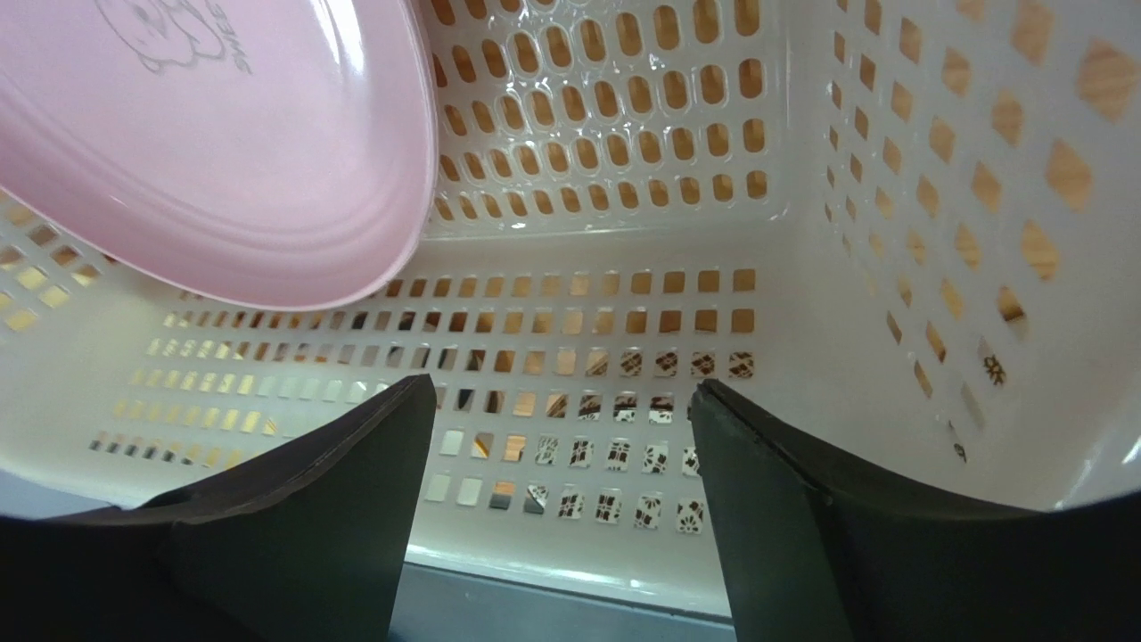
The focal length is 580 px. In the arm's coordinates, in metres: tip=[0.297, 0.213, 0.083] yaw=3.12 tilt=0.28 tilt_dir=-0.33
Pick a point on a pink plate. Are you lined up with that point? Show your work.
Pink plate: pixel (219, 121)
Where the gripper would land: (612, 240)
Gap right in the picture ≈ -0.139 m
Gap up in the picture ≈ 0.028 m
Picture right, in the arm's axes = (cos(yaw), sin(yaw)) = (cos(3.12), sin(3.12)) = (-1.000, 0.022)
Picture up, in the arm's axes = (-sin(yaw), cos(yaw)) = (-0.022, -1.000)
Move = gap right × picture right + gap up × picture up = -0.139 × (-1.000, 0.022) + 0.028 × (-0.022, -1.000) = (0.138, -0.031) m
Target = tip + move = (0.297, 0.213) + (0.138, -0.031) = (0.435, 0.182) m
Distance to move = √(0.138² + (-0.031)²) = 0.141 m
Lined up (within 0.02 m)? 0.141 ≥ 0.02, so no
